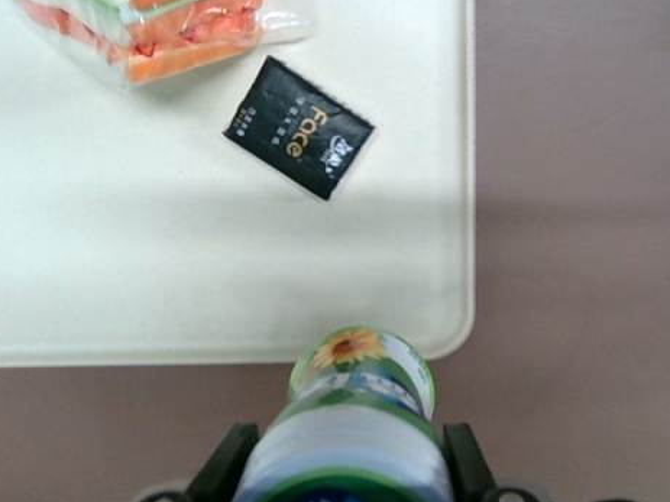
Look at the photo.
[request] Between point column 193, row 207 and the green gum near column 349, row 470, what's closest to the camera? Answer in JSON.
[reply] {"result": "green gum near column 349, row 470"}
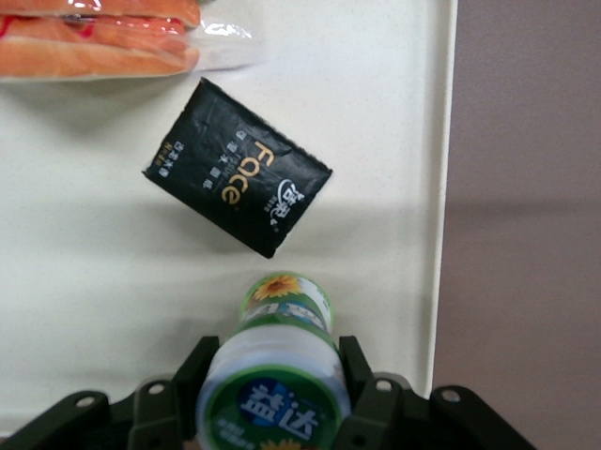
[request] Between the green gum near column 277, row 370 and point column 110, row 207, what's closest to the camera? Answer in JSON.
[reply] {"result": "green gum near column 277, row 370"}
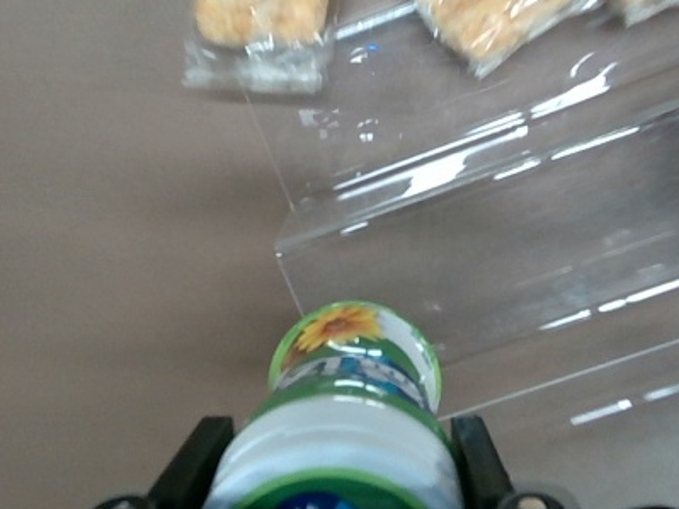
[request] Between point column 368, row 497 and point column 581, row 404, what's closest to the camera? Answer in JSON.
[reply] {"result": "point column 368, row 497"}
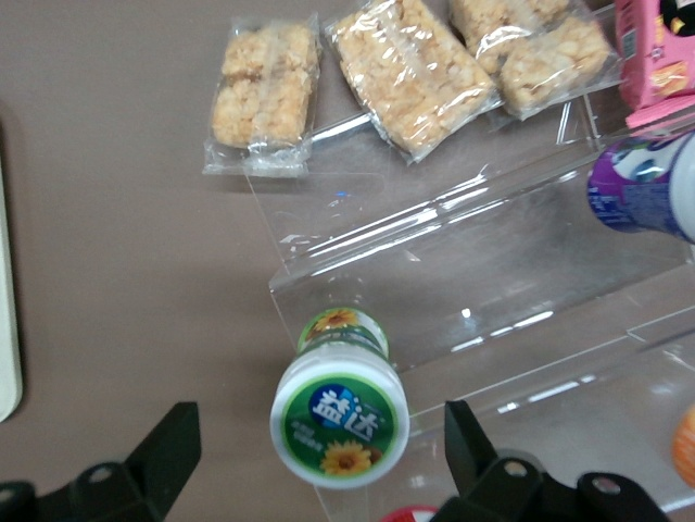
[request] Between point column 74, row 367 and the green gum near column 340, row 418, what's closest to the camera? Answer in JSON.
[reply] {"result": "green gum near column 340, row 418"}
